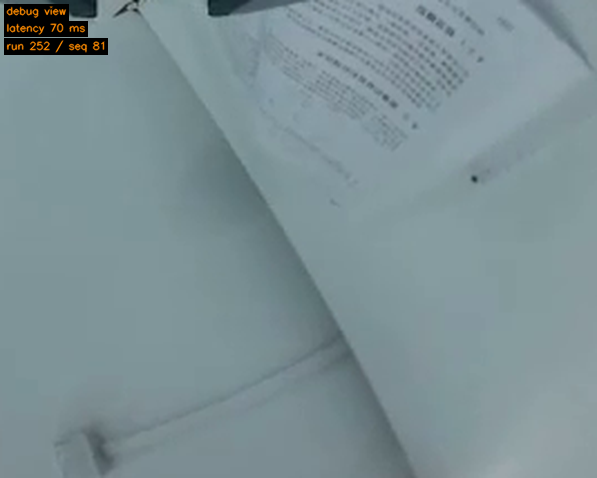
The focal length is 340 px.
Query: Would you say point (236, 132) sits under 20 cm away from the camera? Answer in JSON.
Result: {"result": false}
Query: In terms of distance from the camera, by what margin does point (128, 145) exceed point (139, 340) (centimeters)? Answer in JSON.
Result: {"result_cm": 11.5}
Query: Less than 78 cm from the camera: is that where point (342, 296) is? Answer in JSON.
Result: {"result": true}
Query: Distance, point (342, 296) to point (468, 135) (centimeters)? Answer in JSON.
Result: {"result_cm": 33.4}
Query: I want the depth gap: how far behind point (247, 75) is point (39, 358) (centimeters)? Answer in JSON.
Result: {"result_cm": 14.7}
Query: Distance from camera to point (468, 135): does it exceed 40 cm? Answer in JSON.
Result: {"result": false}
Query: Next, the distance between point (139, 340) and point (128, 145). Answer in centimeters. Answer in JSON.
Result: {"result_cm": 44.4}
